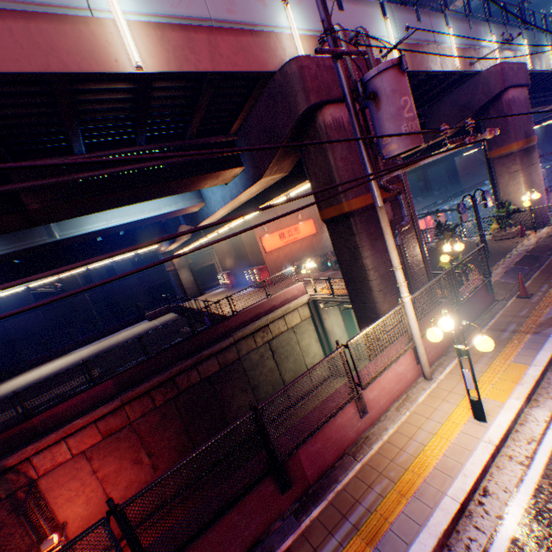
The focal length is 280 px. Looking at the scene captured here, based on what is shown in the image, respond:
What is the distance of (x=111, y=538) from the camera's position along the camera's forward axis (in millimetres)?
3627

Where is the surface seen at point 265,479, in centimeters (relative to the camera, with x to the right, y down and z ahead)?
(-19, 368, 498)

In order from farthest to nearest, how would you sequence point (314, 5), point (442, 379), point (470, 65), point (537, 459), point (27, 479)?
point (470, 65), point (27, 479), point (314, 5), point (442, 379), point (537, 459)

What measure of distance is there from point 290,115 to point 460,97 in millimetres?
14077

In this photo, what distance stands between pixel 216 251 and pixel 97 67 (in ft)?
99.8

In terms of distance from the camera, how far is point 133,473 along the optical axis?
43.1 ft

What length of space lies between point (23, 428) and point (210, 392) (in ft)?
25.4

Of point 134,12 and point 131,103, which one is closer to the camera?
point 134,12

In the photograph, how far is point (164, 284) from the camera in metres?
48.0

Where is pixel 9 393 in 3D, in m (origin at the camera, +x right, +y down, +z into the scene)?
(-20.39, 8.99, 21.08)

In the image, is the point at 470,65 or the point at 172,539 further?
the point at 470,65

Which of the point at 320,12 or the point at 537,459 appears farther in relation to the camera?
the point at 320,12

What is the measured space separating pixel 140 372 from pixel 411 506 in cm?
1273

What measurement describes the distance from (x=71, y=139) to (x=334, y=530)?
1071 centimetres

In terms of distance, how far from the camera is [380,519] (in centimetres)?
453

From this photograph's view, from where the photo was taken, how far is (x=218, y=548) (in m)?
4.50

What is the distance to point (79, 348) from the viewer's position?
2964 centimetres

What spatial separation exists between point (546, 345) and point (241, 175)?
11.2 metres

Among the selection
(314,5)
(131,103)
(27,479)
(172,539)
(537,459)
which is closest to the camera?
(172,539)

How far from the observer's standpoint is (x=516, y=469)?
473cm

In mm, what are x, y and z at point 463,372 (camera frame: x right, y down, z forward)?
(3752, 1923, 5520)

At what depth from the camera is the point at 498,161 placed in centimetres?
1625

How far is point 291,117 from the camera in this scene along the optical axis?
26.9 feet
